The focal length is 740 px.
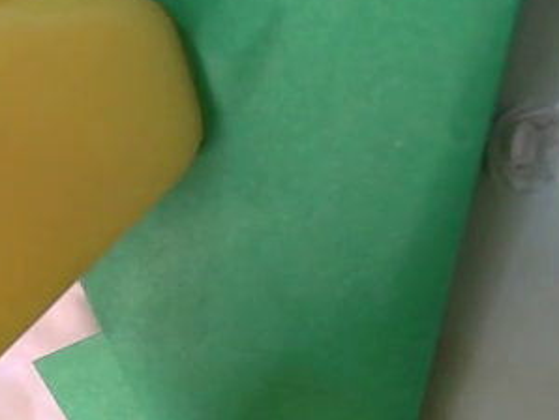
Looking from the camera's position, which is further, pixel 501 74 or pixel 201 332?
pixel 201 332

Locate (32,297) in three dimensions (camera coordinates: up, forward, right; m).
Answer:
(-0.007, 0.060, -0.021)

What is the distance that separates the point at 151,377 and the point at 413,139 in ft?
0.157

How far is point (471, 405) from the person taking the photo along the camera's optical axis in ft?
0.218

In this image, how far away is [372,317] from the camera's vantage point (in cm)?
7.0

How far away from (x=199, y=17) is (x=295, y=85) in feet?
0.039

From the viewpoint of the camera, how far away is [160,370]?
90 mm

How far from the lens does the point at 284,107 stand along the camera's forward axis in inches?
2.75

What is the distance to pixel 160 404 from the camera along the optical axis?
0.092 meters

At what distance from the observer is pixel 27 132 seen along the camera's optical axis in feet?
0.185

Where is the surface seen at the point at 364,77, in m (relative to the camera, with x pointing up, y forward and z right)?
(0.011, 0.064, 0.007)

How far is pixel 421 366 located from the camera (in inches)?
2.69

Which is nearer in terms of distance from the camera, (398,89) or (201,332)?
(398,89)

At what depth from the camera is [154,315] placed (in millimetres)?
88

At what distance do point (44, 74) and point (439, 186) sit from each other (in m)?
0.033

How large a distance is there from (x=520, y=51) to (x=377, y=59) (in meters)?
0.011

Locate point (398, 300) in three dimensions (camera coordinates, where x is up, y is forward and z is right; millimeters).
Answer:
(-8, 68, 11)

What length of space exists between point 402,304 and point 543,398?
0.014 meters

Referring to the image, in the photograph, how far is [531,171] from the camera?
0.059m

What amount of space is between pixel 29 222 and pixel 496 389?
0.137ft

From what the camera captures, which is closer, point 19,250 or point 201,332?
point 19,250
